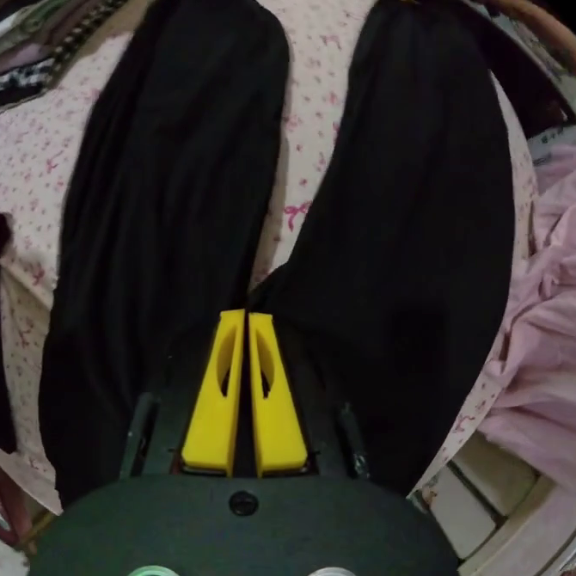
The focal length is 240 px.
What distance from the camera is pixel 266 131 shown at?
20.3cm

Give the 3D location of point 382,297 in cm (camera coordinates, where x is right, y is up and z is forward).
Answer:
(9.1, -0.8, 22.3)

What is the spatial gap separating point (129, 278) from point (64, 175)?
0.18m

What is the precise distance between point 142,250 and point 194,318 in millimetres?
80

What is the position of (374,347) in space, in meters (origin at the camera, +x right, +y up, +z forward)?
(0.084, -0.055, 0.221)

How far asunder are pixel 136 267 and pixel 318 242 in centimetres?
16.6

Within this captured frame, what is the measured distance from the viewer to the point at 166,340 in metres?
0.19

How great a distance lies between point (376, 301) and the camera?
22.2 cm

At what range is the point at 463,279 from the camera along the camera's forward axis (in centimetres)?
22.4

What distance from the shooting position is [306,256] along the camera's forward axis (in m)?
0.22

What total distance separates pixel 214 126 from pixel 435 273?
10.13 inches

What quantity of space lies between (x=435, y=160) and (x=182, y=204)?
25.4cm

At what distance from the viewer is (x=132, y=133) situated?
194 millimetres

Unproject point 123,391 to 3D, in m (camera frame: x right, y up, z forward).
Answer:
(-0.157, -0.098, 0.181)

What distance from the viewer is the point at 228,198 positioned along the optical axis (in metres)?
0.20

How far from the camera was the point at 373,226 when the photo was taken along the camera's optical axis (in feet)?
0.72

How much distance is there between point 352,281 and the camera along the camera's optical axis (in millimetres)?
220

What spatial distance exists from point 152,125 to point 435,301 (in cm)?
33.8
